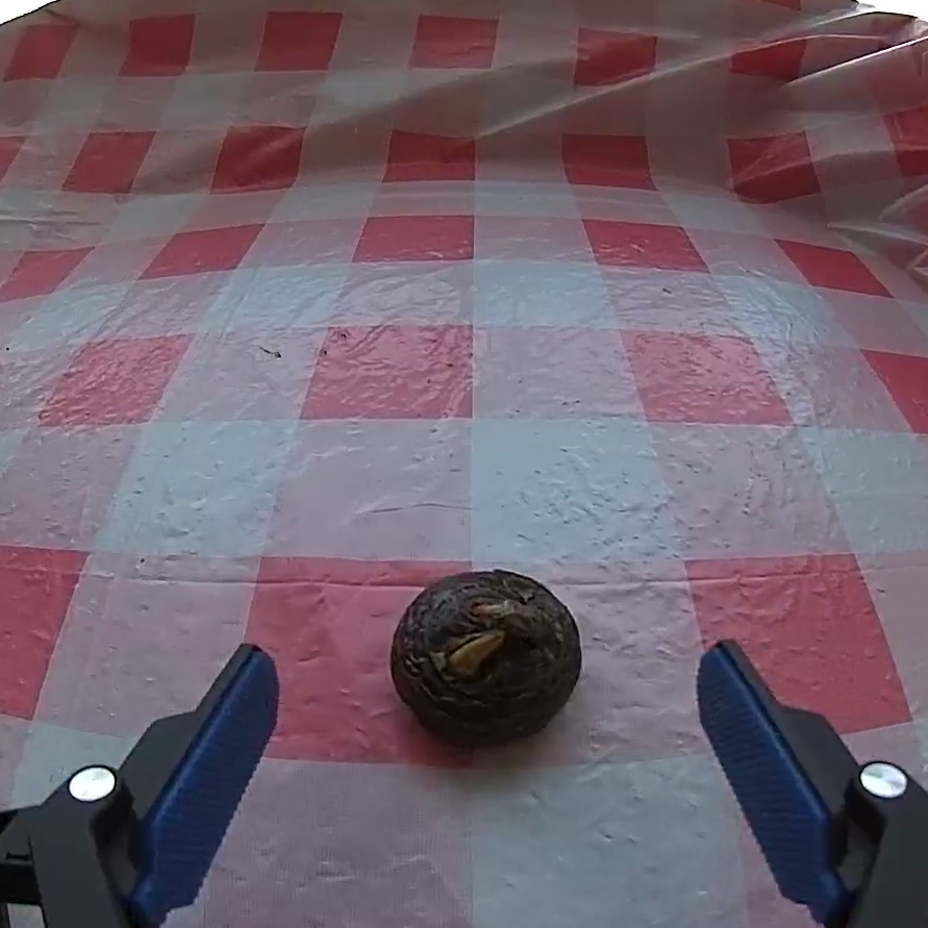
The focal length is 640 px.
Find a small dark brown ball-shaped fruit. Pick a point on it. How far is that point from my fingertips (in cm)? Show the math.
Where the fingertips would meet: pixel (495, 663), depth ≈ 12.9 cm
Small dark brown ball-shaped fruit: pixel (483, 658), depth ≈ 12.3 cm
Ahead = object depth - fingertip depth = 12.3 - 12.9 = -0.6 cm
Right of the fingertips ≈ -0.2 cm
Down from the fingertips ≈ -0.3 cm
Total distance = √(ahead² + right² + down²) = √((-0.6)² + (-0.2)² + (-0.3)²) = 0.7 cm
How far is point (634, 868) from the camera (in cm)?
11.4
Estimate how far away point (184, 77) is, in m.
0.36
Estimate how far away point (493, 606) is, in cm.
12.9
